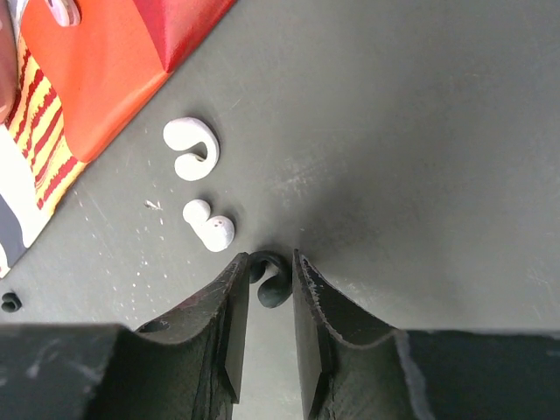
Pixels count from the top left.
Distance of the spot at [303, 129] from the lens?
Approximately 12.6 centimeters.
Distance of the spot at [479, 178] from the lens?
Approximately 10.1 centimeters.
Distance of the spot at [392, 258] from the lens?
Approximately 12.7 centimeters.
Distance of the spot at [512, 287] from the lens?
Approximately 10.8 centimeters.
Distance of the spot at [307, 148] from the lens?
Approximately 12.8 centimeters.
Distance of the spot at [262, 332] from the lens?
Approximately 18.5 centimeters.
